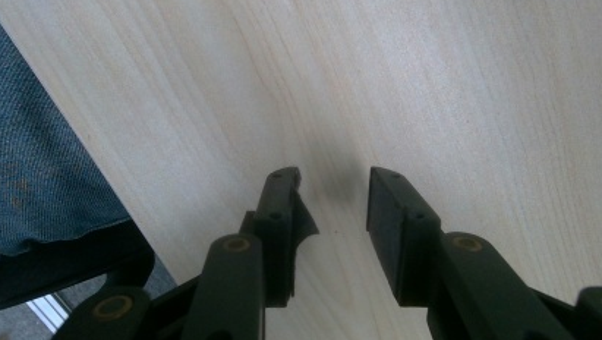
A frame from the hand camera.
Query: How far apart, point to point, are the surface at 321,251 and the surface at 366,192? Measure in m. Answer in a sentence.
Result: In the real scene, the surface at 321,251 and the surface at 366,192 are separated by 0.032 m, point to point.
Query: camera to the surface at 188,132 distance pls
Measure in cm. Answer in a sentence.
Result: The distance from the camera to the surface at 188,132 is 12.0 cm.
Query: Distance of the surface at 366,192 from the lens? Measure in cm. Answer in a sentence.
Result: In this image, the depth of the surface at 366,192 is roughly 12.6 cm.
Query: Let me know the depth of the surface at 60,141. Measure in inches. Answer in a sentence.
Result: The z-distance from the camera to the surface at 60,141 is 6.0 in.
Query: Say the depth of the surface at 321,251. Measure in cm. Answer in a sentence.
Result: From the lens, the surface at 321,251 is about 13.4 cm away.
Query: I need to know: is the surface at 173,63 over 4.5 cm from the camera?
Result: Yes.
